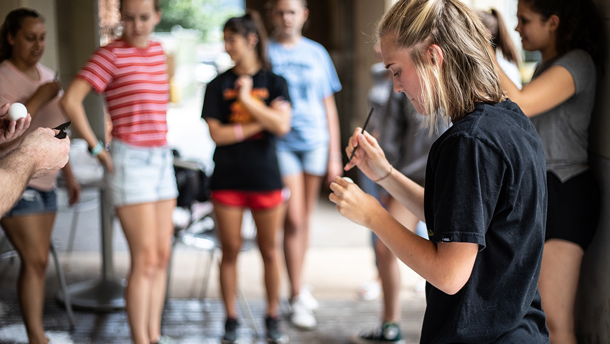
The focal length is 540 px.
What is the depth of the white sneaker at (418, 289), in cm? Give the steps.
Edge pixels: (420, 278), (420, 298)
Actual size across the view ≈ 13.4 cm
Size in the image = 298 − 278 = 20 px
Distance = focal length × actual size / size in the image = 540 × 13.4 / 20 = 361.8 cm
